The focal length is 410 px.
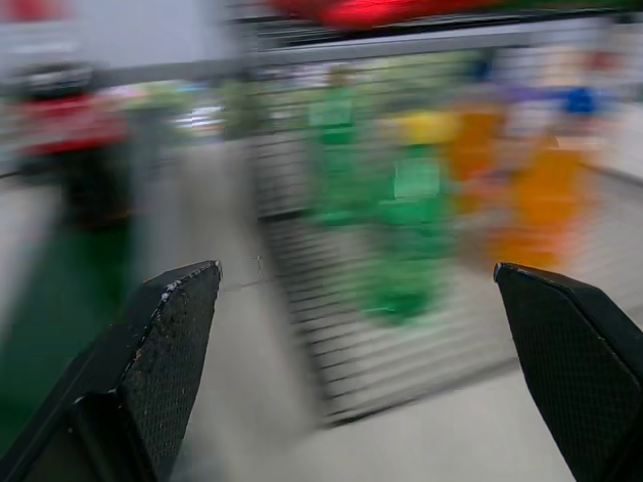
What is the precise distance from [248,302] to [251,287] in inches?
0.82

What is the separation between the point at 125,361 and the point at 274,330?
0.25 m

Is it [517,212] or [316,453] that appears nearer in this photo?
[316,453]

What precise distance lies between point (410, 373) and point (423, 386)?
0.043ft

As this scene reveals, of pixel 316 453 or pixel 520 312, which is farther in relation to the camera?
pixel 316 453

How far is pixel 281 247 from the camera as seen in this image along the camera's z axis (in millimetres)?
402

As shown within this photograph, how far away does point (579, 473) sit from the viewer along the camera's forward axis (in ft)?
0.22

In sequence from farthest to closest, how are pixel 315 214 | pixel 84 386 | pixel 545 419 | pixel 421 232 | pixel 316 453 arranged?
pixel 315 214, pixel 421 232, pixel 316 453, pixel 545 419, pixel 84 386

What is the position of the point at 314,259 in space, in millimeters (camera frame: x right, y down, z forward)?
(-7, 18, 384)

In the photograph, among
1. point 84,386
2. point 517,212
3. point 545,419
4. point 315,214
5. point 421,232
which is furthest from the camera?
point 315,214

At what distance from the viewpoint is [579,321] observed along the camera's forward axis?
0.07 meters

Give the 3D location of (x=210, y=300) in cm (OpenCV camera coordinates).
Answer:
(-2.6, 1.4, 9.4)

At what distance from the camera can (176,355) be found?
7.3cm

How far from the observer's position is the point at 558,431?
7.4cm

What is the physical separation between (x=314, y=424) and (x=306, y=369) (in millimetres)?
40

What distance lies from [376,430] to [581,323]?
0.635 feet

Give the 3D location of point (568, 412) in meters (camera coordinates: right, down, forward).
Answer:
(0.044, 0.031, 0.071)

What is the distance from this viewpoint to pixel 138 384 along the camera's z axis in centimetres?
6.0

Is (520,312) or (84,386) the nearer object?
(84,386)

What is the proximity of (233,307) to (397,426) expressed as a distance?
154 millimetres

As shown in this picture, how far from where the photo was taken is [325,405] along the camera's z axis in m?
0.25

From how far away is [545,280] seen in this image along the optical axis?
0.08 metres

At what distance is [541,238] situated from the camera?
1.054 ft
